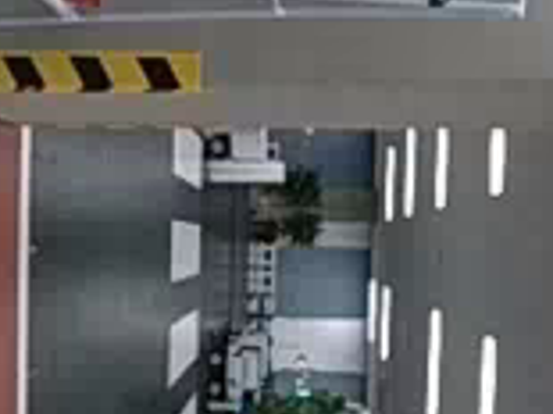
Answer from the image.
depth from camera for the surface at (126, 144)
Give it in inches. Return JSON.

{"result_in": 194}

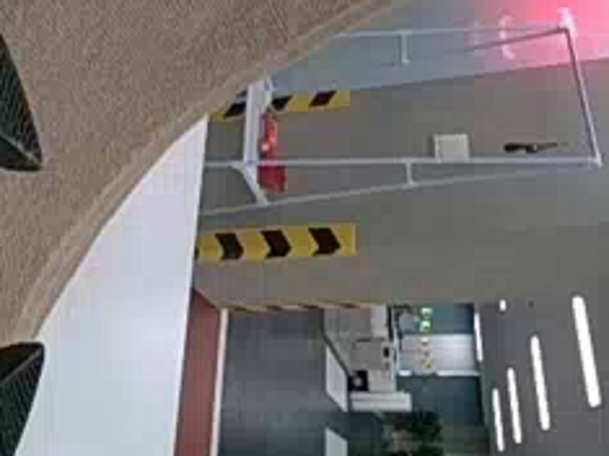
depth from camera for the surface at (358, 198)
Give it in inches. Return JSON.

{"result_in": 84}

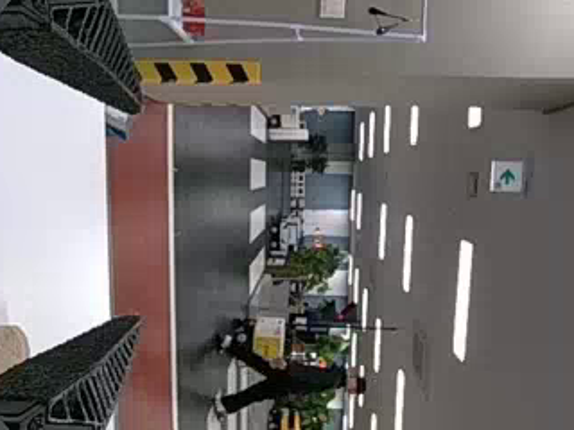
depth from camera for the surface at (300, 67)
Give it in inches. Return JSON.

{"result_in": 77}

